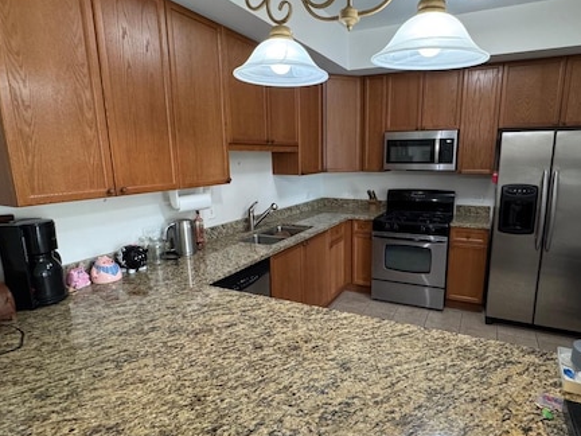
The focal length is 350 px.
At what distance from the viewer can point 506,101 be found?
293 cm

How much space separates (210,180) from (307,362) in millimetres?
1481

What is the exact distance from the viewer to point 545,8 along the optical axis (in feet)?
8.18

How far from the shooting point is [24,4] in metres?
1.43

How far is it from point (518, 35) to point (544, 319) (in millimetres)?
2369

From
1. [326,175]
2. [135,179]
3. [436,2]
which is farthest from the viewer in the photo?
[326,175]

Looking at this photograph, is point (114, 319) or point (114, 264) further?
point (114, 264)

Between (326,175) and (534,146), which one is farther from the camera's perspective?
(326,175)

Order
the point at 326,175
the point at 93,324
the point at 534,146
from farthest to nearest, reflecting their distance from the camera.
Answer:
the point at 326,175, the point at 534,146, the point at 93,324

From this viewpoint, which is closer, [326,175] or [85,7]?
[85,7]

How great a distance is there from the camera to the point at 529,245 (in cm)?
268

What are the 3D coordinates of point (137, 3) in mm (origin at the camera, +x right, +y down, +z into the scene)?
(-719, -1036, 1809)

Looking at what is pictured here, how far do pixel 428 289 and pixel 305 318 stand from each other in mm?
2326

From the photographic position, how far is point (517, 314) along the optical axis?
9.30ft

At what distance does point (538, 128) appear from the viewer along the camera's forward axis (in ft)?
8.73

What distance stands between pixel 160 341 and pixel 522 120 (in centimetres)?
327

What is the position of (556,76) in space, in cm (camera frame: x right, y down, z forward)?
(226, -120, 271)

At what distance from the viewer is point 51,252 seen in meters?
1.68

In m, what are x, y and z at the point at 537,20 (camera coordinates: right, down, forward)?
(1.94, -1.54, 2.52)

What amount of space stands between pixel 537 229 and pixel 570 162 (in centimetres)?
57

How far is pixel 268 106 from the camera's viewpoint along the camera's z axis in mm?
2770

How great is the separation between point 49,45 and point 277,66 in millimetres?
912

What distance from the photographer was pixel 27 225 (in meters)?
1.60
